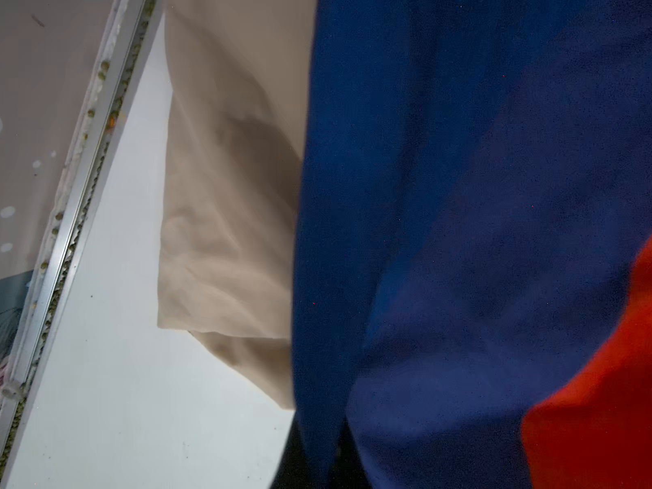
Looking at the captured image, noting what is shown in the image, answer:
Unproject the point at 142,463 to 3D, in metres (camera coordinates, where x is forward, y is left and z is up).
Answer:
(0.208, 0.141, -0.156)

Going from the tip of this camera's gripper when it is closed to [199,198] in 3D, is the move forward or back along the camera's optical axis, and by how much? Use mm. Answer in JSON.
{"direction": "forward", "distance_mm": 54}

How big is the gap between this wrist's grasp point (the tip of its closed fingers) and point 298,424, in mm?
21

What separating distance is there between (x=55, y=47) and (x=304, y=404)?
0.792 feet

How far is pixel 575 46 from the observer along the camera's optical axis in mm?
103

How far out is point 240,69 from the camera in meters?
0.14

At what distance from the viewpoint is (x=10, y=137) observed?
0.16m

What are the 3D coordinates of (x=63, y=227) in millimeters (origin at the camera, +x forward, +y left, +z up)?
(219, 217, 13)

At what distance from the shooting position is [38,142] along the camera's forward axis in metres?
0.18

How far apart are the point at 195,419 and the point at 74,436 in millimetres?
98

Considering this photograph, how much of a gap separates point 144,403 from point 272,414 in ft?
0.31

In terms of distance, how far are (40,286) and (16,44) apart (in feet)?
0.59

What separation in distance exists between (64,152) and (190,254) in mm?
149

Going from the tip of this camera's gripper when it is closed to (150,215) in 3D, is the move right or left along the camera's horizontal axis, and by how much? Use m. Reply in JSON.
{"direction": "left", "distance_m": 0.104}

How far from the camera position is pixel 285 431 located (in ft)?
0.65

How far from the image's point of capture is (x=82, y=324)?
7.23 inches

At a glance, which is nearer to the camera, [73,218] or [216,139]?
[216,139]

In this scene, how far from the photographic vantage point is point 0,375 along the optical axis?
0.24m

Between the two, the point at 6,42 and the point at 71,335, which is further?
the point at 71,335

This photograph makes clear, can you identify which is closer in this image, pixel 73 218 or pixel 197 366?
pixel 197 366

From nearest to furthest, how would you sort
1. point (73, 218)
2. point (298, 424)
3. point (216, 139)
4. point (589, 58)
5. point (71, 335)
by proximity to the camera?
point (298, 424)
point (589, 58)
point (216, 139)
point (71, 335)
point (73, 218)

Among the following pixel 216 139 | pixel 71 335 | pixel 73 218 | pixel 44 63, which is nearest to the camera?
pixel 216 139

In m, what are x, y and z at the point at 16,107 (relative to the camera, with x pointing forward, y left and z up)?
(0.159, 0.189, 0.078)

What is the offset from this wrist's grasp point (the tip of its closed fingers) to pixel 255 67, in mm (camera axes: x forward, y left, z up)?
(41, 32, 133)

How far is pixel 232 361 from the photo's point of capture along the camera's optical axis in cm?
16.8

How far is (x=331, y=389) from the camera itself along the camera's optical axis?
0.288ft

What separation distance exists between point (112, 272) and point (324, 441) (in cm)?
17.7
